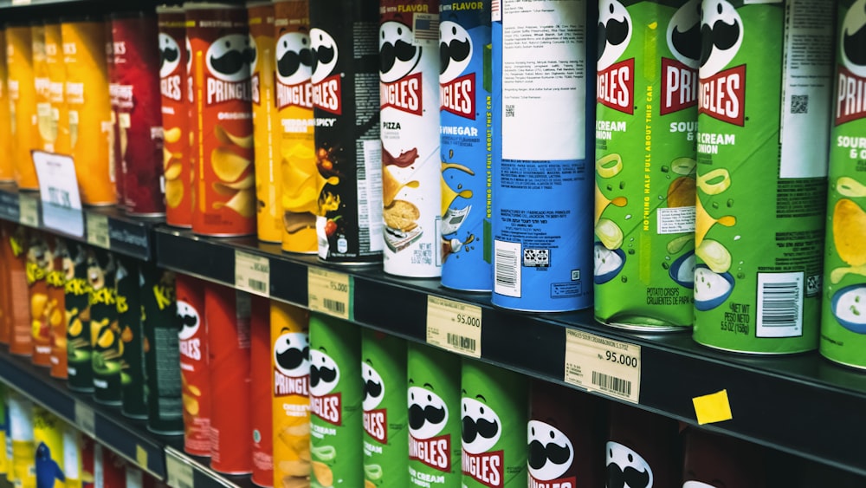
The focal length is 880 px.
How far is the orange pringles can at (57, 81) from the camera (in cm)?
199.1
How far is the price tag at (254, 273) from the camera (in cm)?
140.8
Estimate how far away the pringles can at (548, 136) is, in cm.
92.0
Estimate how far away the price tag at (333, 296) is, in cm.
124.3
